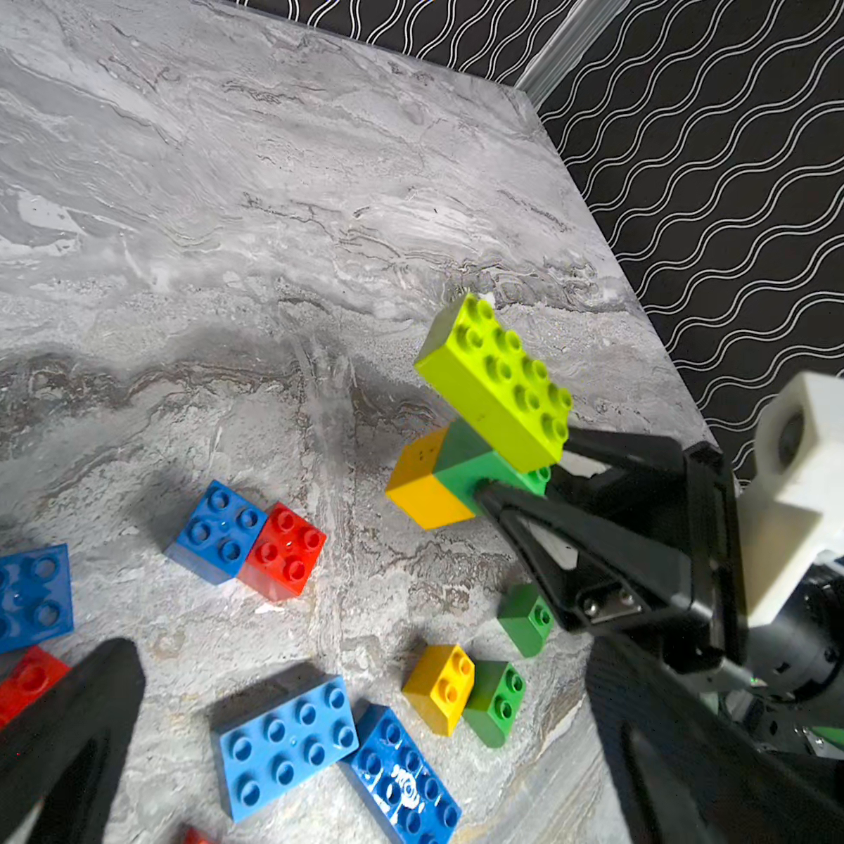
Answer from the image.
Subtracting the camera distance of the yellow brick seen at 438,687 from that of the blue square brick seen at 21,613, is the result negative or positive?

negative

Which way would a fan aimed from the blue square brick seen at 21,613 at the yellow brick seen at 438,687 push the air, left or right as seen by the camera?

right

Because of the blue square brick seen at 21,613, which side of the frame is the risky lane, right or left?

left

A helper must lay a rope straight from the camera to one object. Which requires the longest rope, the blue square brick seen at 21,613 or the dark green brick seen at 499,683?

the dark green brick

